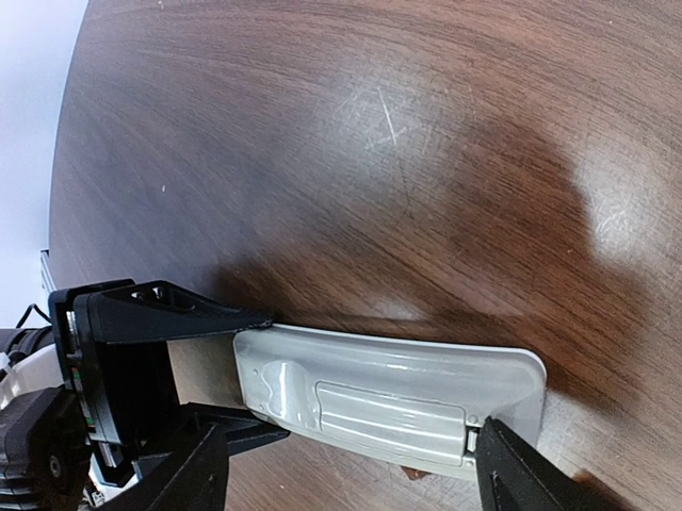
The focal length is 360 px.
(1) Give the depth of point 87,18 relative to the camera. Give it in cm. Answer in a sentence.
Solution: From the lens, point 87,18 is about 31.1 centimeters away.
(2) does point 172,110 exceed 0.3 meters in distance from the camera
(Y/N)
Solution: N.
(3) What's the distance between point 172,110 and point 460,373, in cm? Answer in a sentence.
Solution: In the real scene, point 172,110 and point 460,373 are separated by 21.5 centimeters, point to point.
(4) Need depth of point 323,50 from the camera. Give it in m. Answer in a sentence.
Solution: Point 323,50 sits 0.135 meters from the camera.
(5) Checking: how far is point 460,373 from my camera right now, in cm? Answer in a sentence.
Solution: The camera sees point 460,373 at a depth of 10.0 centimeters.
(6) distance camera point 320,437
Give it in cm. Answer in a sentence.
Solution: Point 320,437 lies at roughly 13.2 centimeters from the camera.
